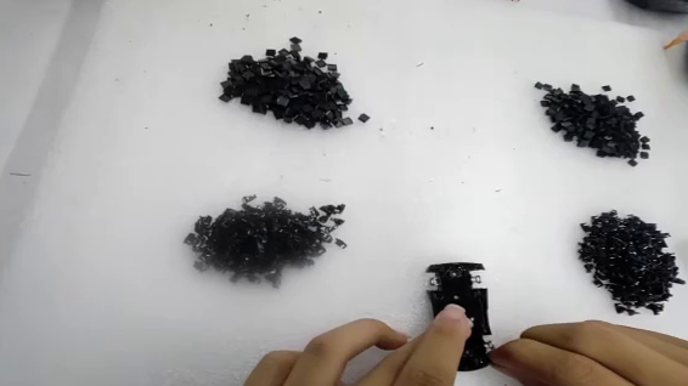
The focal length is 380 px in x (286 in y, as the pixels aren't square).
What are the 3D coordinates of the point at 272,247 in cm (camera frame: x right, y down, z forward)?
(-3.4, 3.5, 17.6)

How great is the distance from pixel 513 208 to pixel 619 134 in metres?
0.106

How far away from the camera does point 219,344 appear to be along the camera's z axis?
0.159m

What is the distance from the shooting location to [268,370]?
0.455ft

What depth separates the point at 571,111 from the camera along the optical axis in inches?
10.31

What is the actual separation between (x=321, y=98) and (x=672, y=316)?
26.2cm

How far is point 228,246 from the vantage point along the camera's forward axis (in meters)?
0.174

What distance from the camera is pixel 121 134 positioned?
0.202m

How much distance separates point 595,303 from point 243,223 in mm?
204

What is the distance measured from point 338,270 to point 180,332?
8.2cm

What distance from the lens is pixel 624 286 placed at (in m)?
0.209

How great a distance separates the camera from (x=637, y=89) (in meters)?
0.294

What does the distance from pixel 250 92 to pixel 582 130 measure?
0.208 m

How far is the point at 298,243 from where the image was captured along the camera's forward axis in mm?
182

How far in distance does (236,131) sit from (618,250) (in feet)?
0.766

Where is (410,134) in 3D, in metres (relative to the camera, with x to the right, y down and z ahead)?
(0.040, -0.044, 0.237)

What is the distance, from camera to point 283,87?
0.723 ft

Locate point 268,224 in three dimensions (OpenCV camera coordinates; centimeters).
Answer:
(-3.6, 2.0, 17.9)
